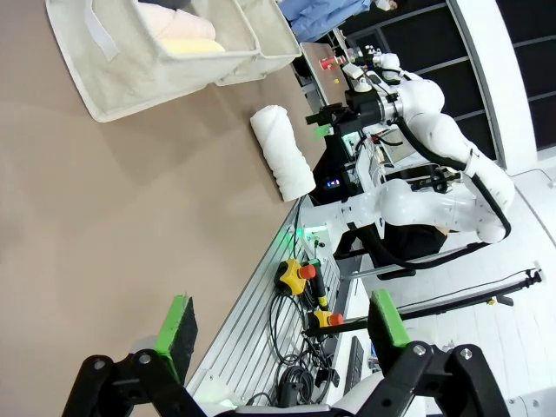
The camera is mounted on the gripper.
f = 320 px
Q: gripper aperture needed for the white towel? Tell me briefly.
A: Just about 0.073 metres.
Q: How far does the camera sit from the white towel? Tell me briefly.
A: Roughly 0.664 metres.
Q: How long do you think the white towel is? Tell me briefly.
A: Probably 0.205 metres.
